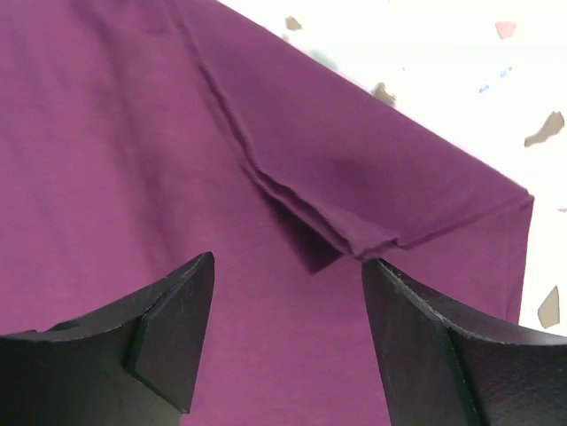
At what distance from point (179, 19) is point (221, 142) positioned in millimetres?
59

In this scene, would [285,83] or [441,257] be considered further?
[441,257]

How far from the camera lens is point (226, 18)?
155 mm

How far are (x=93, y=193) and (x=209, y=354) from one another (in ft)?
0.404

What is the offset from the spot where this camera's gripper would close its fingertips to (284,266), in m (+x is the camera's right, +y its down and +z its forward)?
(-0.002, 0.009, 0.050)

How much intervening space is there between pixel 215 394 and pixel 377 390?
0.360 ft

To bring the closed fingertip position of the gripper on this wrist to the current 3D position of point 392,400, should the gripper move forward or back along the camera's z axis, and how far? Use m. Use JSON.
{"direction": "back", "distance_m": 0.045}

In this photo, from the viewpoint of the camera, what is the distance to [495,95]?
0.156m

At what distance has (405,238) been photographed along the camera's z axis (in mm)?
170

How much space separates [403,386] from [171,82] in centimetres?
16.5

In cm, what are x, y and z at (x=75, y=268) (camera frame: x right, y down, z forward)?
(-13.3, 3.1, 21.4)

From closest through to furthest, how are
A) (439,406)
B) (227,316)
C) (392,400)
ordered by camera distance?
1. (439,406)
2. (392,400)
3. (227,316)

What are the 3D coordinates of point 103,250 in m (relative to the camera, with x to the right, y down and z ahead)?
(-0.110, 0.019, 0.204)

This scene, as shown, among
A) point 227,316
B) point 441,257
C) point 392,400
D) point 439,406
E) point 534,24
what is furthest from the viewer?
point 227,316

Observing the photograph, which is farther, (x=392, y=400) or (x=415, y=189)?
(x=415, y=189)

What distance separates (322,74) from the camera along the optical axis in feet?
0.510

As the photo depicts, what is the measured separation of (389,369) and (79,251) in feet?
0.621

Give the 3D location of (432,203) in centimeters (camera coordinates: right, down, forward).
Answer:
(6.6, -0.7, 16.2)

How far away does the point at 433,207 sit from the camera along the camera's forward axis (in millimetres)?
162

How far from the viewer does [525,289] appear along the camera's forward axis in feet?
0.607

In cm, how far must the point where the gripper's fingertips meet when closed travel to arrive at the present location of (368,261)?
3.4

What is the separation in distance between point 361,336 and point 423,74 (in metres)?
0.146

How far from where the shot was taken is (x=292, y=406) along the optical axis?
0.233m

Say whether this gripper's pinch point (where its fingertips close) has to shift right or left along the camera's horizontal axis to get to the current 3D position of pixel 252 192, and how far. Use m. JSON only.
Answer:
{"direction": "left", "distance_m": 0.019}

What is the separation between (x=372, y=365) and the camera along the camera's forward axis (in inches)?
8.39

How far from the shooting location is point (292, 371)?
0.732 feet

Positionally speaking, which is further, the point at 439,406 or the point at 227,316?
the point at 227,316
